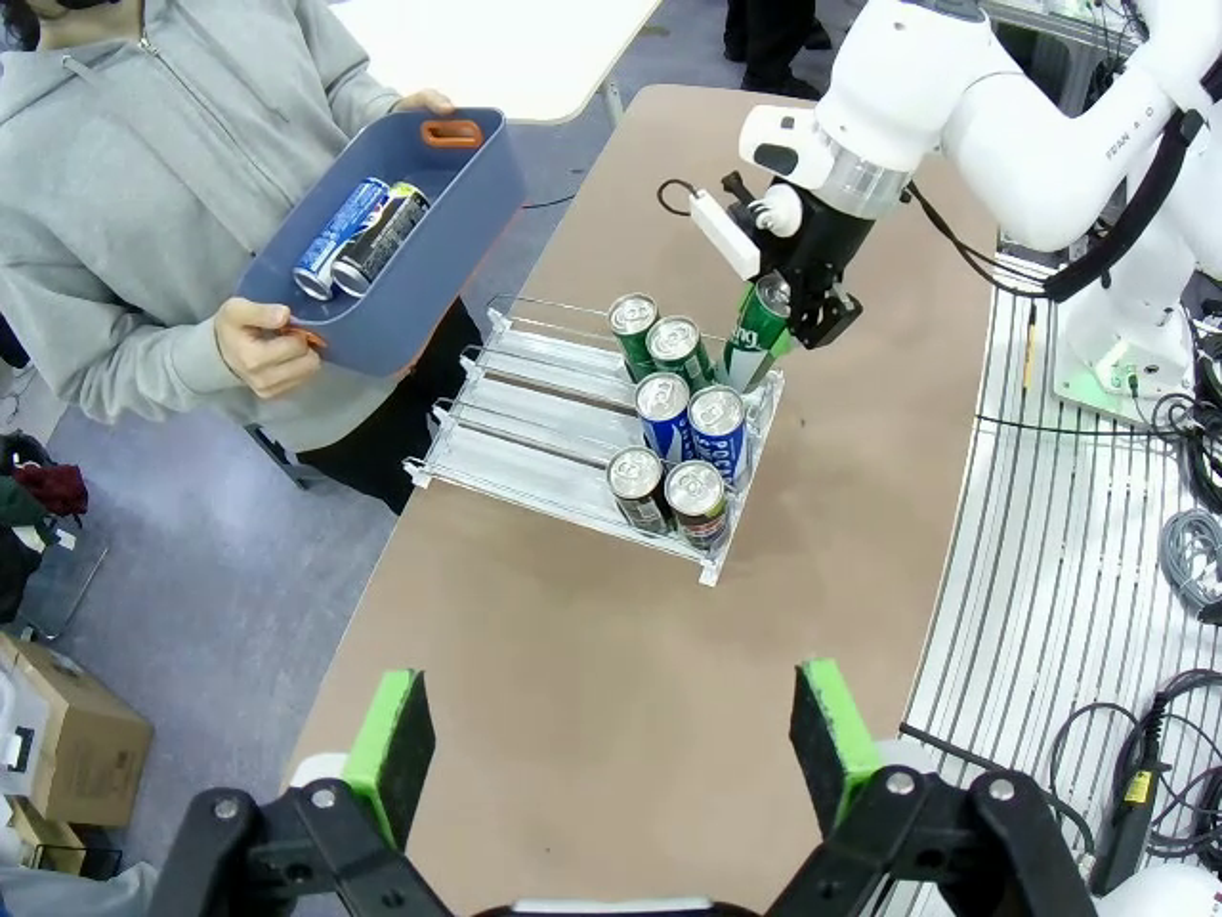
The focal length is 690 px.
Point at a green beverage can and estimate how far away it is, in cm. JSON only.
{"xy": [757, 342], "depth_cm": 62.0}
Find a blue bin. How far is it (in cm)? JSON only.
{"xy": [401, 314], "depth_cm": 57.0}
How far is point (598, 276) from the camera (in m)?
0.880
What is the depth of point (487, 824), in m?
0.623
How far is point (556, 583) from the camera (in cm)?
71.7
